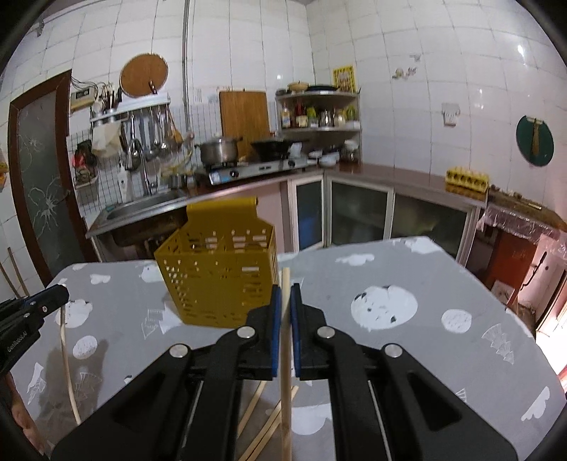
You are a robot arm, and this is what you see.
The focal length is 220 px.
The depth at the surface at x=419, y=292 is 0.317 metres.
Looking through the camera, the holder located at x=220, y=269 is about 0.246 metres away.
Comparing the surface at x=293, y=223 with the surface at x=144, y=324, the nearer to the camera is the surface at x=144, y=324.
The distance between the lens and the surface at x=223, y=257 is 0.239 metres.
The distance between the lens and the surface at x=277, y=180 is 1.296 metres.
The surface at x=331, y=238 lies at a distance from the holder located at x=220, y=269 of about 1.522 metres.
The actual distance between the surface at x=223, y=257 and the surface at x=144, y=324 is close to 0.207 metres.
The image puts the surface at x=331, y=238 at a depth of 1.701 metres.
